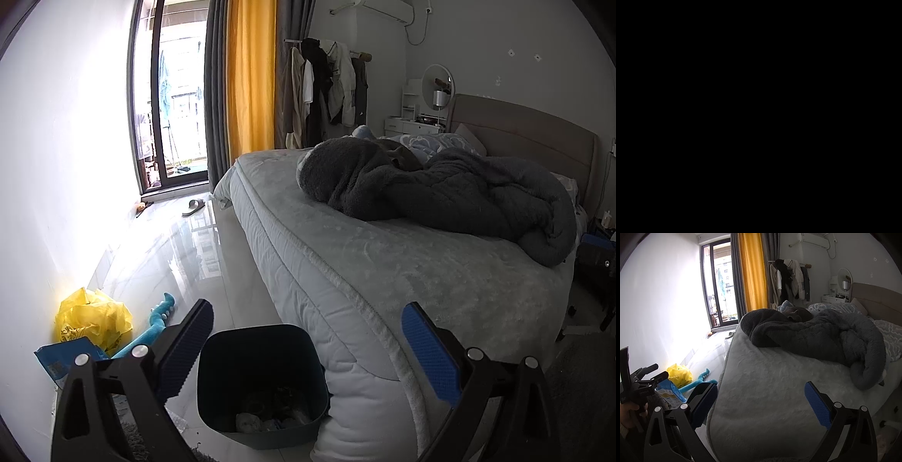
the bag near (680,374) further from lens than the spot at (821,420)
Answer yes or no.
Yes.

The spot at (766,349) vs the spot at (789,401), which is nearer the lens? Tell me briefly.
The spot at (789,401).

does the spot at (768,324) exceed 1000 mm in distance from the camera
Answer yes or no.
No.

